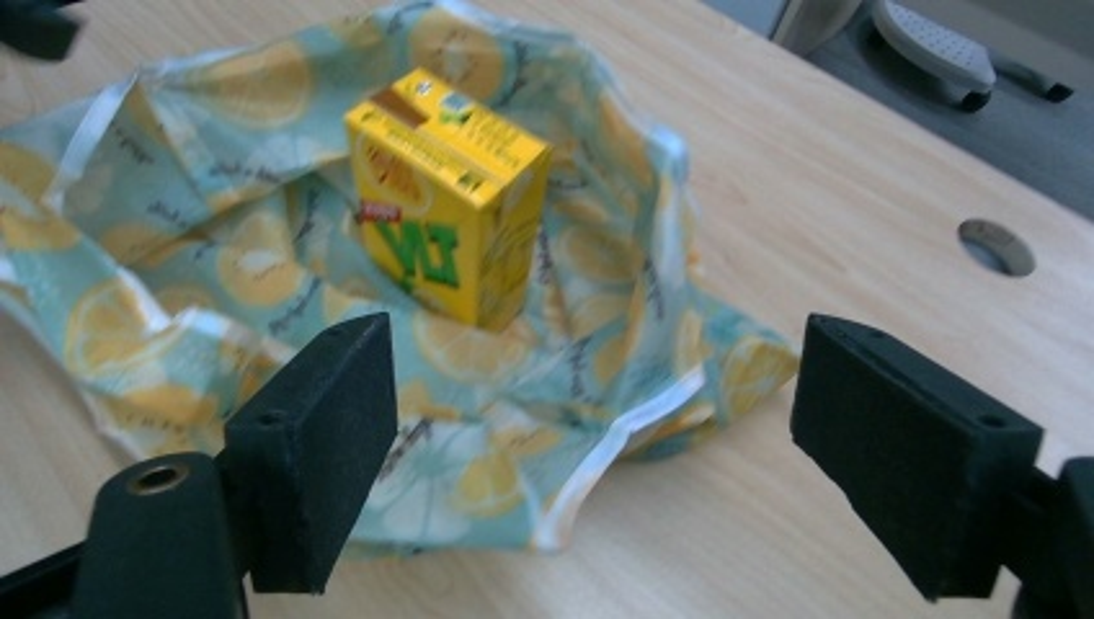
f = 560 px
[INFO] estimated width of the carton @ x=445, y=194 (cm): 8
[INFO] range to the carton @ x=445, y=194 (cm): 19
